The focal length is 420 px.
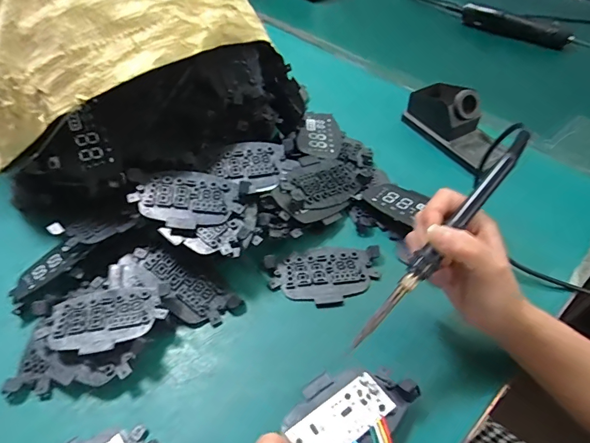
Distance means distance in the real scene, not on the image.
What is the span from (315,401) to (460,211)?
190 millimetres

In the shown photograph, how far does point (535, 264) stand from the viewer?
0.617m

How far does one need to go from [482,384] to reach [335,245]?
0.192 meters

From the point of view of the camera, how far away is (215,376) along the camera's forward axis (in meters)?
0.370

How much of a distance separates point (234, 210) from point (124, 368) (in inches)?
6.88

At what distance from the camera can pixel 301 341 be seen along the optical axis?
0.386 metres

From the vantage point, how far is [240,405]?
35.3 centimetres

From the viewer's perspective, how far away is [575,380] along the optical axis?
329 mm

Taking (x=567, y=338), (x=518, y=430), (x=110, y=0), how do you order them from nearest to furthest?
(x=567, y=338)
(x=110, y=0)
(x=518, y=430)

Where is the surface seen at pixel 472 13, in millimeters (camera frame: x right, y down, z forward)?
(347, -408, 814)

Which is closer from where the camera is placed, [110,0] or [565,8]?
[110,0]

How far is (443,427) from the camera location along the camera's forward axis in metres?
0.337

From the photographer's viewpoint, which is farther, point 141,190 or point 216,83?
point 216,83

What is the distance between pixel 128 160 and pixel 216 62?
158mm

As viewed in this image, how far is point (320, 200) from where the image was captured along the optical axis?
1.550 ft

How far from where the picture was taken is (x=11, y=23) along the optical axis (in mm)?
377

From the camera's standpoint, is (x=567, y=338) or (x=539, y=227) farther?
(x=539, y=227)

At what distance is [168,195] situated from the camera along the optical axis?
1.394 ft

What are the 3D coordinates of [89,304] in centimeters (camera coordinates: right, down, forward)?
(-19.3, 7.8, 39.1)

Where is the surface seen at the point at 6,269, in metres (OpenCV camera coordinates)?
(-0.314, 0.053, 0.452)

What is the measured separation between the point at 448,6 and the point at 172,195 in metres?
0.723

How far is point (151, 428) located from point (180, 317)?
9.8 centimetres

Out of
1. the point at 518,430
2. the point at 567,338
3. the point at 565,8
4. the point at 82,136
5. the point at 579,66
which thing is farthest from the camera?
the point at 565,8
